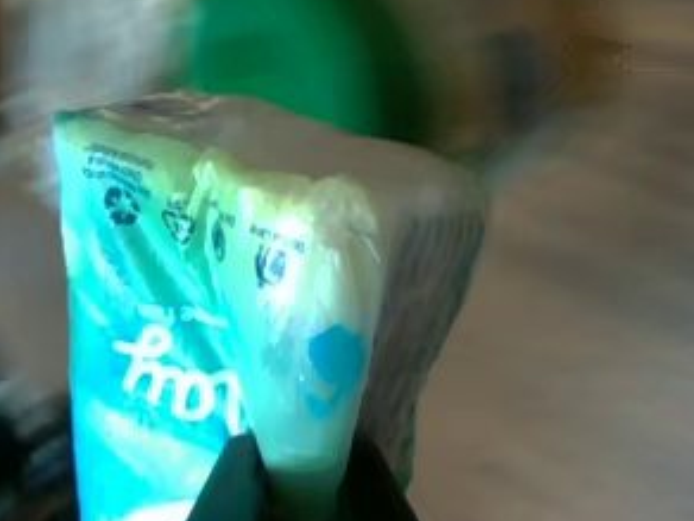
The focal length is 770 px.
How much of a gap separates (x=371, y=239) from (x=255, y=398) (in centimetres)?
2.2

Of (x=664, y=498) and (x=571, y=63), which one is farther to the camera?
(x=664, y=498)

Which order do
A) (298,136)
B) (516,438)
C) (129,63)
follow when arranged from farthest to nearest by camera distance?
(129,63) → (516,438) → (298,136)

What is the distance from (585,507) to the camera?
9.62 inches

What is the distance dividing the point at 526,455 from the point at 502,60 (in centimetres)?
13.9

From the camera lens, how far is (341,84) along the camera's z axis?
5.66 inches

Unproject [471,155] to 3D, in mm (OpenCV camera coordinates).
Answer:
(28, -23, 171)

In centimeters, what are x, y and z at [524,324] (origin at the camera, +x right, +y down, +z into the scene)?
(5.3, 1.9, 23.7)

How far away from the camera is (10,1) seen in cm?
45.4

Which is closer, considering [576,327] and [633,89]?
[633,89]

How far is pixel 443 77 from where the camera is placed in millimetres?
156

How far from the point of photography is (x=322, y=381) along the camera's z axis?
3.17 inches

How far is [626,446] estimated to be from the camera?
22.5cm

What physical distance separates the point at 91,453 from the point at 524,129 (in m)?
0.127

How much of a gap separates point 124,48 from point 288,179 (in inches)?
10.59

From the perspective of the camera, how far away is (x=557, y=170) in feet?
0.689

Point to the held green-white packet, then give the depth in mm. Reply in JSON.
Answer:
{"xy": [250, 319], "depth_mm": 85}

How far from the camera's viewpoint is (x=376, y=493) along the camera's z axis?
78mm
